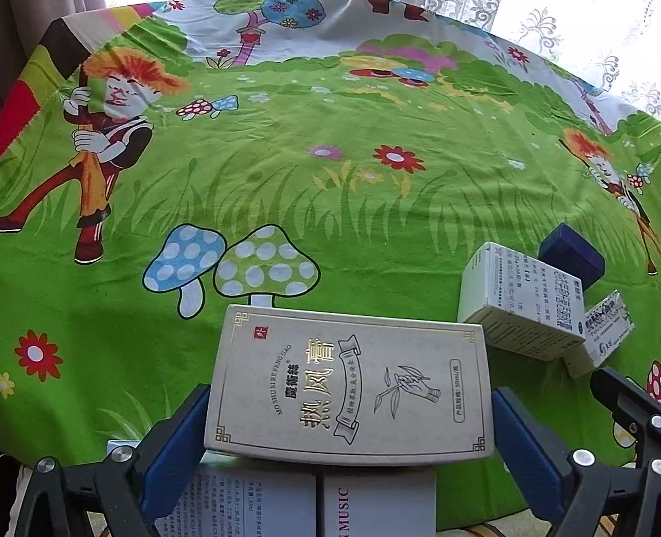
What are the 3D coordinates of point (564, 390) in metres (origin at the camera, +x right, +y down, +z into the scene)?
(0.147, 0.075, 0.151)

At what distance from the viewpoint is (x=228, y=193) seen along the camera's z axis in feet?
0.682

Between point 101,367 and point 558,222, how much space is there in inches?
13.79

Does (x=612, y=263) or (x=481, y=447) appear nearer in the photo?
(x=481, y=447)

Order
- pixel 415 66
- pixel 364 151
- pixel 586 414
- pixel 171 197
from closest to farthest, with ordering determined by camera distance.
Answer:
pixel 586 414 < pixel 171 197 < pixel 364 151 < pixel 415 66

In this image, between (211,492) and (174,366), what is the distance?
7.4 cm

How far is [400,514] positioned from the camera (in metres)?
0.085

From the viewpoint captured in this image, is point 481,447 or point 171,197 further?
point 171,197

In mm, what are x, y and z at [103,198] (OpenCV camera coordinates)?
(-179, -59, 202)

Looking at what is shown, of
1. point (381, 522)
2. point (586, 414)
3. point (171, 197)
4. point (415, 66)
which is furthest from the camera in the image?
point (415, 66)

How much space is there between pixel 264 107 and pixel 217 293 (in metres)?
0.195

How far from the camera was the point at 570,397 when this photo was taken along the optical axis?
0.149 metres

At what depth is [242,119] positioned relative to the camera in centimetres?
25.8

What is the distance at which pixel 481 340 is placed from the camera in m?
0.110

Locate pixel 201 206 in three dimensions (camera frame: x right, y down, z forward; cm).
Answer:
(-8.7, -4.2, 20.0)

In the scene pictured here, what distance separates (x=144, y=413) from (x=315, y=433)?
10.1 centimetres

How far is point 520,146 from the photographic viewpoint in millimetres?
287

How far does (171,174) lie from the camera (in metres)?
0.216

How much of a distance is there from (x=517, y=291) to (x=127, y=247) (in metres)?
0.230

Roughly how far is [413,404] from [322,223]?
0.130 meters

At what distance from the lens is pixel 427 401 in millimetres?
96

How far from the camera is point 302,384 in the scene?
0.323ft
